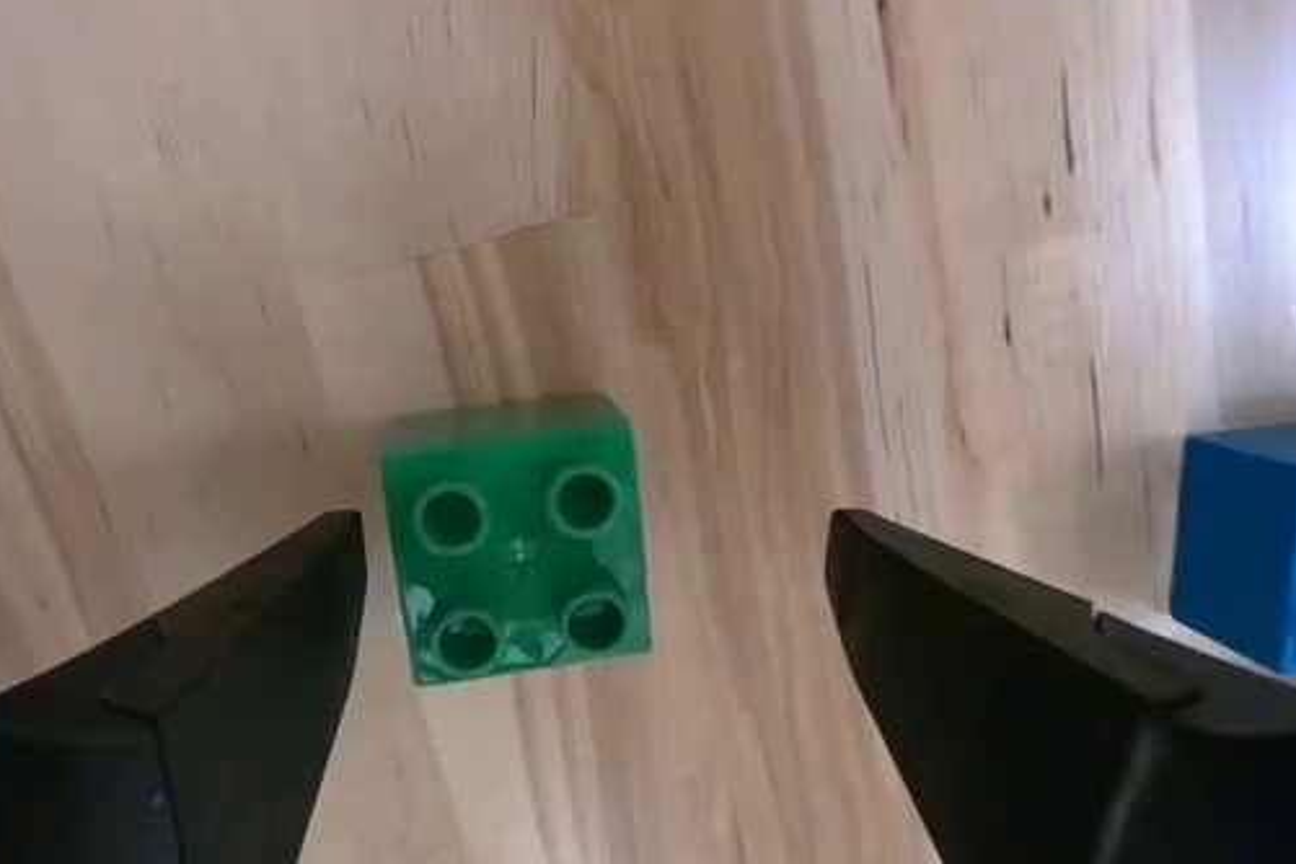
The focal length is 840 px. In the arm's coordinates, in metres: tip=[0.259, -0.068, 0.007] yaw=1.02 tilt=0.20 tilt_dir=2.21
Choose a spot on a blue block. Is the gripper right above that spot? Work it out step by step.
Blue block: pixel (1263, 541)
Where the gripper would land: (607, 537)
Error right in the image ≈ 0.101 m
Error up in the image ≈ -0.006 m
Image right, in the arm's axes = (cos(yaw), sin(yaw)) = (cos(1.02), sin(1.02)) = (0.523, 0.852)
Image up, in the arm's axes = (-sin(yaw), cos(yaw)) = (-0.852, 0.523)
Move = error right × image right + error up × image up = 0.101 × (0.523, 0.852) + (-0.006) × (-0.852, 0.523) = (0.058, 0.083) m
New position = tip + move = (0.259, -0.068) + (0.058, 0.083) = (0.317, 0.015) m
Length of the move = √(0.058² + 0.083²) = 0.101 m
Lined up (within 0.02 m)? 0.101 ≥ 0.02, so no
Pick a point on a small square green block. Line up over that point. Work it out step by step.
Small square green block: pixel (516, 541)
Where the gripper would land: (607, 537)
Error right in the image ≈ -0.013 m
Error up in the image ≈ -0.001 m
Image right, in the arm's axes = (cos(yaw), sin(yaw)) = (cos(1.02), sin(1.02)) = (0.523, 0.852)
Image up, in the arm's axes = (-sin(yaw), cos(yaw)) = (-0.852, 0.523)
Move = error right × image right + error up × image up = -0.013 × (0.523, 0.852) + (-0.001) × (-0.852, 0.523) = (-0.006, -0.012) m
New position = tip + move = (0.259, -0.068) + (-0.006, -0.012) = (0.253, -0.080) m
Length of the move = √((-0.006)² + (-0.012)²) = 0.013 m
Already lined up (within 0.02 m)? 0.013 < 0.02, so yes
